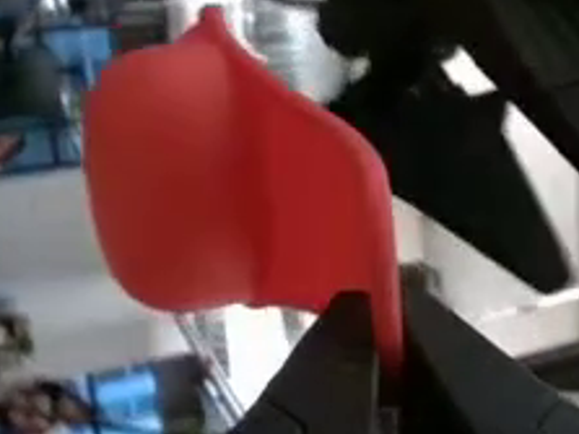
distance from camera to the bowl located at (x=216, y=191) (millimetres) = 133
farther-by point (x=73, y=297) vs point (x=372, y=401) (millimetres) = 4938
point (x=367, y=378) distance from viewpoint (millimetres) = 80
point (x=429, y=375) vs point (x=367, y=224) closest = point (x=429, y=375)
